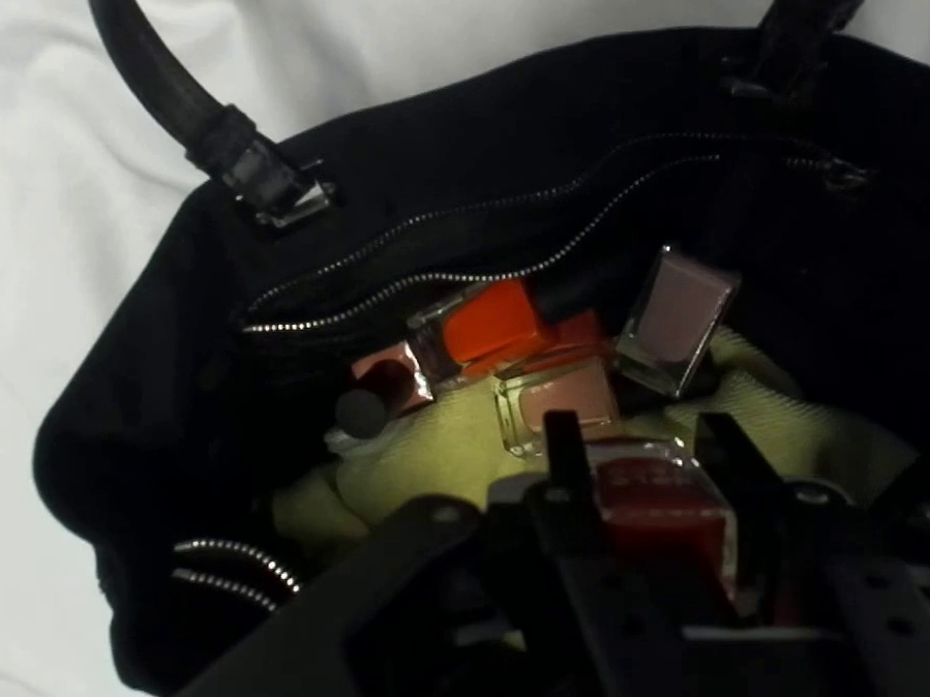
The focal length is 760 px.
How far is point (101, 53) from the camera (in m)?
0.284
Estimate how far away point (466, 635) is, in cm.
11.9
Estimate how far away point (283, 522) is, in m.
0.304
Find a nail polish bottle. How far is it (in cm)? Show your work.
Location: (690, 291)
Endpoints: (644, 385), (701, 264)
Apparent span = √((701 − 644)² + (385 − 264)²) = 134 px
True span ≈ 4.5 cm
Depth = focal length × true span ÷ apparent span = 760 × 4.5 ÷ 134 = 25.5 cm
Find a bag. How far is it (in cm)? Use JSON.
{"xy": [773, 148], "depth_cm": 21.9}
